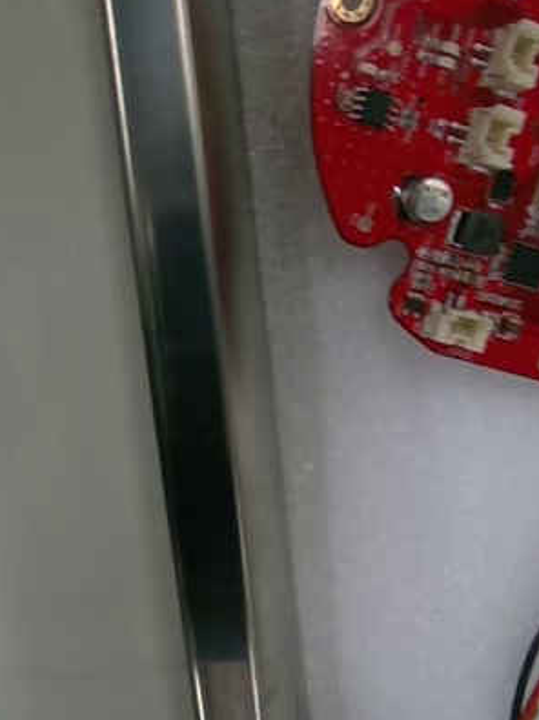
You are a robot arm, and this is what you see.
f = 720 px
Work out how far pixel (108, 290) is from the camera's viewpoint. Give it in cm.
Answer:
13.4 cm.
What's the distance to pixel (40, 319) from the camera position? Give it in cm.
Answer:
13.6 cm.
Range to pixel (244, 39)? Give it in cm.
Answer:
12.2 cm.
